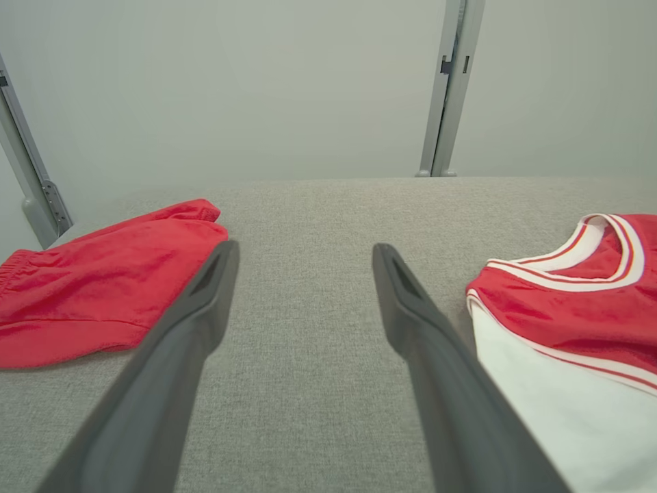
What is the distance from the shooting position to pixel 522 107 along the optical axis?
2.655ft

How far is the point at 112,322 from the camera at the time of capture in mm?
223

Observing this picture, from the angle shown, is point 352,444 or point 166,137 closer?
point 352,444

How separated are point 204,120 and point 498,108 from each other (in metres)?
0.69

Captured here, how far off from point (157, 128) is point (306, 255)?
2.133 feet

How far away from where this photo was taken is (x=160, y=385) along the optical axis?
6.1 cm

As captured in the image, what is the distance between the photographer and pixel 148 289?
24.0cm

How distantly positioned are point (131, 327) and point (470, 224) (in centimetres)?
33.7

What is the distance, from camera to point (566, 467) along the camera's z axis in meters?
0.17

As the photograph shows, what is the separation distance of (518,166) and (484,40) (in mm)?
329

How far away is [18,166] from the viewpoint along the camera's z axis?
25.56 inches

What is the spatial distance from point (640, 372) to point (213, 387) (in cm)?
26.0

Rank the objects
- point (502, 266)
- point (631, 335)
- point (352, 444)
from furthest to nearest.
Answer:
point (502, 266) > point (631, 335) > point (352, 444)

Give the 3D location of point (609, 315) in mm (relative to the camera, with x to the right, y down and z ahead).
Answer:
(194, 48, 245)

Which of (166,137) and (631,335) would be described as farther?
(166,137)

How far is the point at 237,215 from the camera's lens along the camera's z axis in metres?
0.39

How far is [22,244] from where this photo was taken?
659 millimetres

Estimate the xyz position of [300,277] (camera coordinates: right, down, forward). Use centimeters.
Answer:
(-2.5, 2.7, 29.3)

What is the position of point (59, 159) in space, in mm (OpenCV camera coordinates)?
(-679, -219, 761)

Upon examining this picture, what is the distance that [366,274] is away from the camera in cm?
29.9

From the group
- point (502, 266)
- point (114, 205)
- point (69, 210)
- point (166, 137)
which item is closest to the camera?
point (502, 266)

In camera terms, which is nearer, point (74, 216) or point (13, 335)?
point (13, 335)

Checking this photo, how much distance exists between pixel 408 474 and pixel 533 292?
164mm
